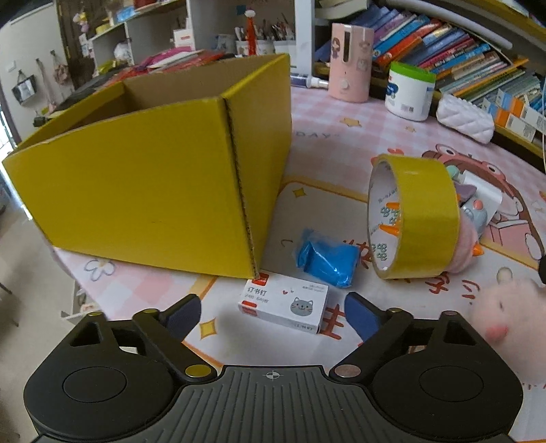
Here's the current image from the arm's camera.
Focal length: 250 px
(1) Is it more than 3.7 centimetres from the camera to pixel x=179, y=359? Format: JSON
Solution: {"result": true}
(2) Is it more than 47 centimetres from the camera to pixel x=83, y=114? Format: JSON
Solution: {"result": false}
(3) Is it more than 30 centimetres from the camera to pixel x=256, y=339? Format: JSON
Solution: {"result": false}
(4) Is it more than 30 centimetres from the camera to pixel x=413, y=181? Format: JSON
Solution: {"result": false}
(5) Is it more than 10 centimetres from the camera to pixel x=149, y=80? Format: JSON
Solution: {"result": true}
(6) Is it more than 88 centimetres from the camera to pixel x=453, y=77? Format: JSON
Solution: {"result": false}
